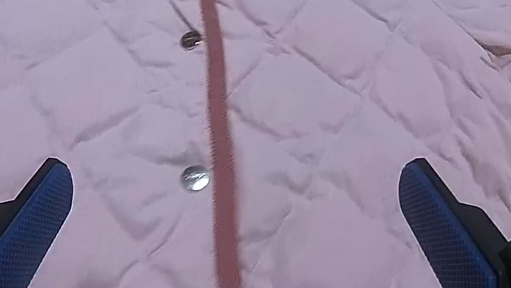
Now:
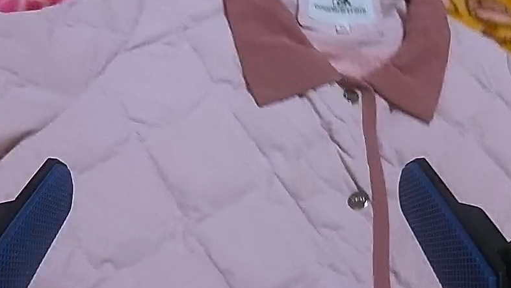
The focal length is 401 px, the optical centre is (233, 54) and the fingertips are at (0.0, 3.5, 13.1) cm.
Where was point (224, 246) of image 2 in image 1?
[50, 89]
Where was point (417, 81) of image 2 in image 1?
out of view
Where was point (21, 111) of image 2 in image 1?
out of view
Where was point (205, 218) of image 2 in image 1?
[34, 65]
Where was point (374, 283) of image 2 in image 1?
[210, 118]
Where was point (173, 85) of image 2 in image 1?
out of view
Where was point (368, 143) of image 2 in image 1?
out of view
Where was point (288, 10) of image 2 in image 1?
out of view
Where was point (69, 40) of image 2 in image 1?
out of view
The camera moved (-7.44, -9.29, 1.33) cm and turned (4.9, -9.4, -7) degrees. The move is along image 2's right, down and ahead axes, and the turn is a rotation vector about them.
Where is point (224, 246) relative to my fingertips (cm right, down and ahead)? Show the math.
In image 1: (50, 89)
Lens distortion: too large to triangulate
Estimated depth ~ 23.6 cm
Right of the camera ~ -0.5 cm
Down from the camera ~ 12.3 cm
From the fingertips = (right, down, depth) - fingertips = (-0.5, 12.3, 23.6) - (0.0, 3.5, 13.1) = (-0.5, 8.8, 10.5) cm
Would the fingertips close on that exact spot? no
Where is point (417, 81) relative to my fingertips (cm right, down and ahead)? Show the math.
In image 1: out of view, so can't triangulate
Estimated depth ~ 33.5 cm
Right of the camera ~ 16.7 cm
Down from the camera ~ 2.5 cm
From the fingertips = (right, down, depth) - fingertips = (16.7, 2.5, 33.5) - (0.0, 3.5, 13.1) = (16.7, -1.0, 20.4) cm
Would the fingertips close on that exact spot? no
